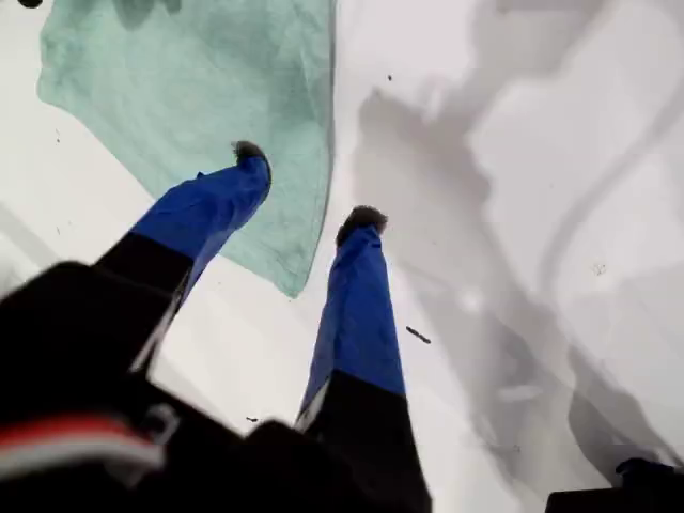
[request] Tell me the distance from the viewpoint to pixel (577, 376). I need it in cm. Tell me briefly.
[reply] The camera is 25 centimetres from pixel (577, 376).
[request] Tell me the distance from the viewpoint to pixel (283, 280). I need it in cm. Tell me briefly.
[reply] The camera is 33 centimetres from pixel (283, 280).
[request] Tell me the distance from the viewpoint to pixel (484, 487). I need it in cm. Tell me briefly.
[reply] The camera is 29 centimetres from pixel (484, 487).
[request] Tell me the distance from the viewpoint to pixel (179, 337). I need it in cm. Tell me briefly.
[reply] The camera is 40 centimetres from pixel (179, 337).
[request] Tell me the distance from the viewpoint to pixel (330, 128). I need it in cm. Tell me briefly.
[reply] The camera is 29 centimetres from pixel (330, 128).
